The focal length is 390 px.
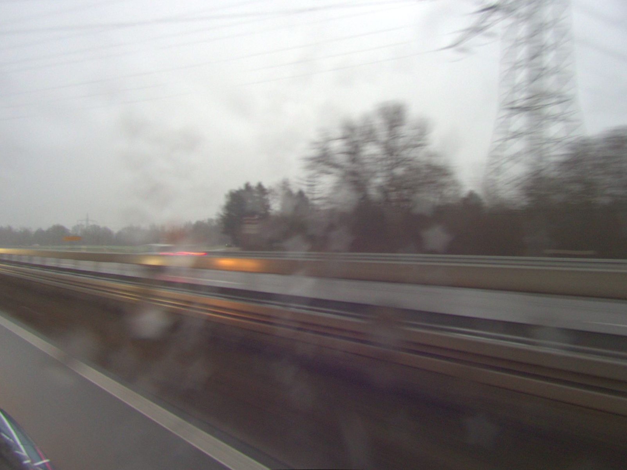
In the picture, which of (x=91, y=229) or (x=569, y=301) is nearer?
(x=569, y=301)

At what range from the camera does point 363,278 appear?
3655 millimetres

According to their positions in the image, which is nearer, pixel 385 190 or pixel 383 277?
pixel 383 277

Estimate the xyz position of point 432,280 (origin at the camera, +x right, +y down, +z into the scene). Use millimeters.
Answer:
(977, 361, 3200)

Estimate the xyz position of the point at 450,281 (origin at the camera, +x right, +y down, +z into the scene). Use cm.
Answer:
(109, 36, 308)

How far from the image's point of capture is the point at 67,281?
8726mm

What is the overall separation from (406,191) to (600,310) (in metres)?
35.3

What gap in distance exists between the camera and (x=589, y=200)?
900 inches

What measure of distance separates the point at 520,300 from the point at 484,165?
5493 cm

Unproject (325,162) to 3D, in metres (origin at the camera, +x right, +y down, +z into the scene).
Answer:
(1.24, -7.25, 40.01)

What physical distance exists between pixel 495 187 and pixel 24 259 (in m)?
33.2

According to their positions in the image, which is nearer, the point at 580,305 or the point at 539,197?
the point at 580,305

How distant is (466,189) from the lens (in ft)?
91.5

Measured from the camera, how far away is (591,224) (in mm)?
23376

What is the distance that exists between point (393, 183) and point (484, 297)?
123 ft

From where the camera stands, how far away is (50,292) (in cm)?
1118

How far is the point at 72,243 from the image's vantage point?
46211 millimetres

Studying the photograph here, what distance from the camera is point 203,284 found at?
63.7 feet

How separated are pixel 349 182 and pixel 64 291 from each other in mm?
35311

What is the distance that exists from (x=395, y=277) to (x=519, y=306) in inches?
39.8

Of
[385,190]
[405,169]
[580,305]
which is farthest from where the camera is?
[385,190]

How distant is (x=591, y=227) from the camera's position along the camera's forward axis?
2335 centimetres

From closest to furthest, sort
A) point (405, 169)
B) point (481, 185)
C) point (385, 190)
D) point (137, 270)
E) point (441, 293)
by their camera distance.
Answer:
point (441, 293), point (137, 270), point (405, 169), point (385, 190), point (481, 185)
